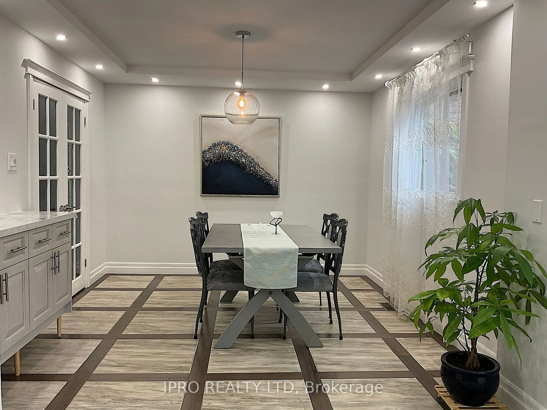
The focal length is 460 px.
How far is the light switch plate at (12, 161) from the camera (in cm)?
349.8
